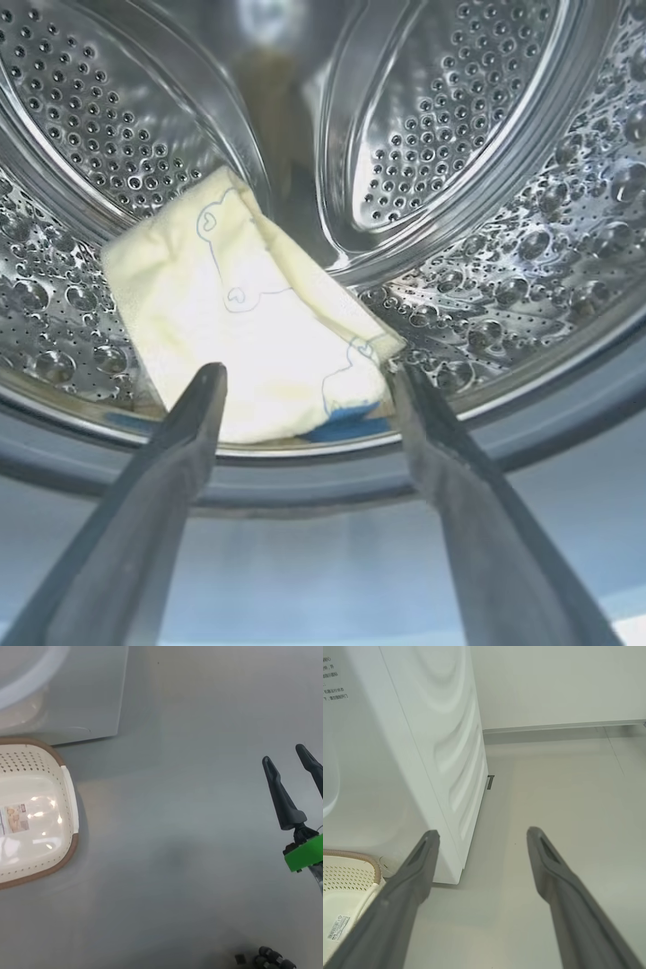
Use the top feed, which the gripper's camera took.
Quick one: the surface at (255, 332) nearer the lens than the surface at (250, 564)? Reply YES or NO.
NO
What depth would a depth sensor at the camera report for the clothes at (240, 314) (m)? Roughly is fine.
0.22 meters
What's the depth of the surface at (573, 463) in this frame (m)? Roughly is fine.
0.16 meters
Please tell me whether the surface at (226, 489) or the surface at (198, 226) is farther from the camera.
the surface at (198, 226)
